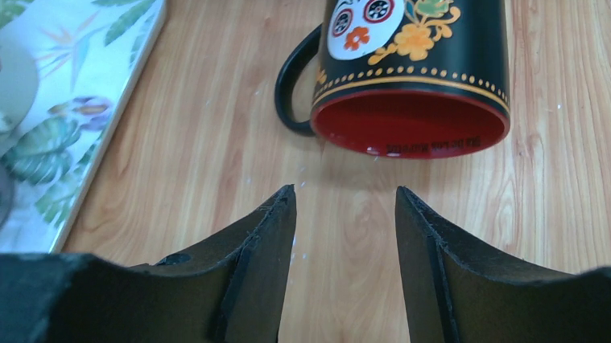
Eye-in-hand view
how far away is the handle at (304, 51) from the camera in this shot
(Unit: cm) Reply in plain English. Approximately 26.7 cm.
The mug at (408, 41) is to the right of the end effector, true? Answer yes or no. yes
Is the leaf-print tray at (84, 3) right of the gripper or left of it? Reply in plain English. Should be left.
How far forward is the mug at (408, 41), measured from the fingertips along where the gripper points (cm)? Reply in plain English. The mug at (408, 41): 5.1 cm.
